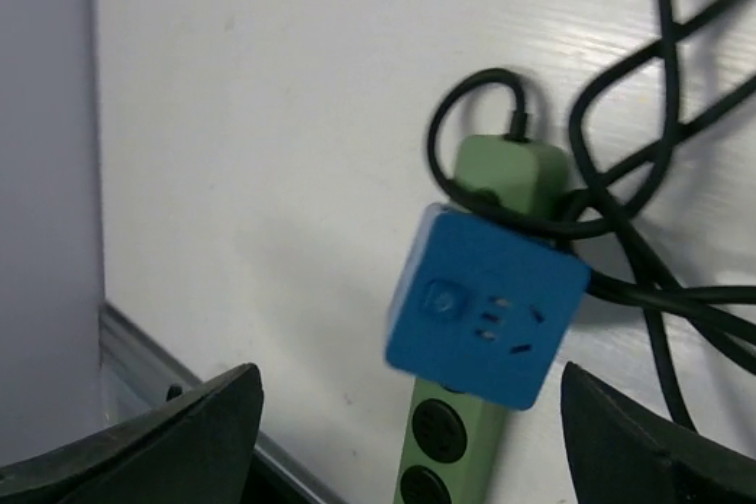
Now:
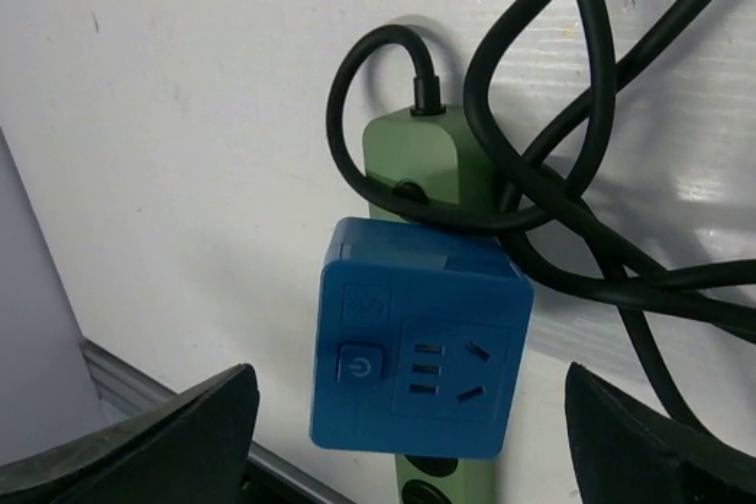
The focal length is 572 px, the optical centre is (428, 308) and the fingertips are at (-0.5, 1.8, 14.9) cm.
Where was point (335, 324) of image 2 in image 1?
[434, 262]
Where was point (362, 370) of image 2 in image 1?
[444, 305]
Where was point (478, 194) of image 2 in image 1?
[542, 212]
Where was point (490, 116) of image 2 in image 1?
[583, 141]
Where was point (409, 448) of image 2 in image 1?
[457, 385]
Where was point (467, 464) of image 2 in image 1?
[473, 453]
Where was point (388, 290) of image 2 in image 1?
[484, 243]
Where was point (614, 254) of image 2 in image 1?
[650, 270]
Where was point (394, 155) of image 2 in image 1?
[482, 166]
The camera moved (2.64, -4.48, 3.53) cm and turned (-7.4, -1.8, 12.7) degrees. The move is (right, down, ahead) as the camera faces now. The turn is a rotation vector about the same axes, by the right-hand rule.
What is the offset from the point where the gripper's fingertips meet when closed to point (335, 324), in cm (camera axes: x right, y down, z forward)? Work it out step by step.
Same point in image 1: (434, 262)
Lens distortion: small
With the camera's turn undone = (434, 262) rotated by (7.4, 1.8, -12.7) degrees = (433, 185)
Parallax in y = 185 - 324 = -139 px
Pixels from centre = 185 - 308 = -123 px
Depth = (focal length × move down - pixels from centre × move ahead) / parallax = (572 × (-4.48) - (-123) × 3.53) / (-139) = (-2562.56 - (-434.19)) / (-139) = -2128.37 / (-139) = 15.3 cm
Right of the camera = (x - centre x) × depth / focal length = (335 - 428) × 15.3 / 572 = -2.5 cm
Down from the camera = (y - centre y) × depth / focal length = (324 - 308) × 15.3 / 572 = 0.4 cm
From the fingertips = (right, down, depth) - fingertips = (-2.5, 0.4, 15.3) - (-0.5, 1.8, 14.9) = (-2.0, -1.4, 0.4) cm
Between the fingers? maybe
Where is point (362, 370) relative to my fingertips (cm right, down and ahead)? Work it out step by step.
Same point in image 1: (444, 305)
Lens distortion: small
With the camera's turn undone = (444, 305) rotated by (7.4, 1.8, -12.7) degrees = (453, 226)
Parallax in y = 226 - 370 = -144 px
Pixels from centre = 226 - 308 = -82 px
Depth = (focal length × move down - pixels from centre × move ahead) / parallax = (572 × (-4.48) - (-82) × 3.53) / (-144) = (-2562.56 - (-289.46)) / (-144) = -2273.1 / (-144) = 15.8 cm
Right of the camera = (x - centre x) × depth / focal length = (362 - 428) × 15.8 / 572 = -1.8 cm
Down from the camera = (y - centre y) × depth / focal length = (370 - 308) × 15.8 / 572 = 1.7 cm
From the fingertips = (right, down, depth) - fingertips = (-1.8, 1.7, 15.8) - (-0.5, 1.8, 14.9) = (-1.3, -0.1, 0.9) cm
Between the fingers? maybe
